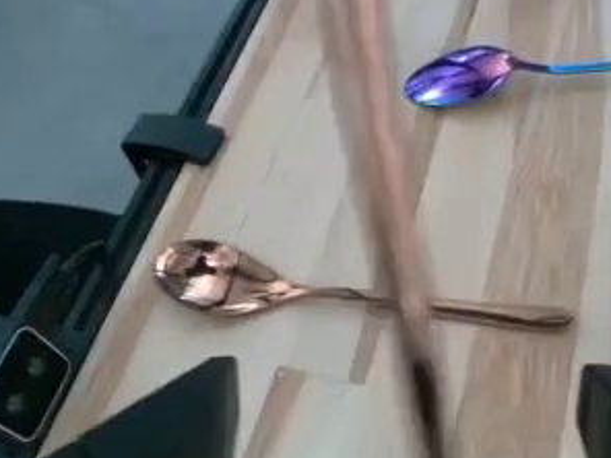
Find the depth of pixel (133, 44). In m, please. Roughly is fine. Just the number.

1.79

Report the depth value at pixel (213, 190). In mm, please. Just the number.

396

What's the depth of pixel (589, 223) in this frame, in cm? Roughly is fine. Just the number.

34

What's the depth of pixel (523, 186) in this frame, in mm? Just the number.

358

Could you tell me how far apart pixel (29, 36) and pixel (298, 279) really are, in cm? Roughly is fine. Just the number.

178

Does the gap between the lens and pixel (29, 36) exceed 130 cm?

Yes

